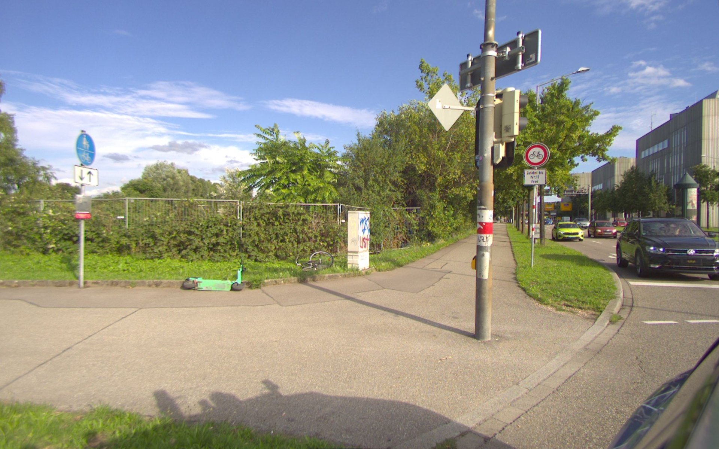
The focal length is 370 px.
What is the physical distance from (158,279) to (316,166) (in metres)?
8.25

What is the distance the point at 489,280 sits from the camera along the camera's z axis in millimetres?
8618

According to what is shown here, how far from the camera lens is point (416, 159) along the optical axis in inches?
627

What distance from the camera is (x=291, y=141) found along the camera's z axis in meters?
13.6

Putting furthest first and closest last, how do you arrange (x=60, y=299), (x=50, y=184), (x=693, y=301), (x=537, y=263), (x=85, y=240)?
(x=50, y=184), (x=85, y=240), (x=537, y=263), (x=693, y=301), (x=60, y=299)

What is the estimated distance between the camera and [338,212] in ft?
43.2

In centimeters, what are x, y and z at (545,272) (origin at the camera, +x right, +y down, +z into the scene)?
(497, 131, 969)

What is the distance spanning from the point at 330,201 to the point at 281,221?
7.59 ft

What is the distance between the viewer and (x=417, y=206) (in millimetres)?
19525

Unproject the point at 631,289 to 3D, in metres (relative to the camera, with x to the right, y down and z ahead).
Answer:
(6.26, 1.50, 8.40)

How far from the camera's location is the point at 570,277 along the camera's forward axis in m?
8.83

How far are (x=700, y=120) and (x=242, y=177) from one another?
308 feet

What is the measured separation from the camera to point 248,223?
1219 cm

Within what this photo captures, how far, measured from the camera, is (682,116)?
261ft

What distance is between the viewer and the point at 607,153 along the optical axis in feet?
53.5

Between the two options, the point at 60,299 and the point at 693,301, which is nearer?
the point at 60,299

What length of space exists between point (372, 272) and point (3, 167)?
29.8 metres

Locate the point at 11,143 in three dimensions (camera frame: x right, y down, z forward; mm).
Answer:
(-24998, -5411, 27048)

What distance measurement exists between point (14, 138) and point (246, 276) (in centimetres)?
3055

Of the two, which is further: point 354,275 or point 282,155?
point 282,155

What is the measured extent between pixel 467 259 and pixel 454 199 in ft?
39.4

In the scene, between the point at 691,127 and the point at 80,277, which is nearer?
the point at 80,277

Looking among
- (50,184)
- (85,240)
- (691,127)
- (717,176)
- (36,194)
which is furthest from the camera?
(691,127)
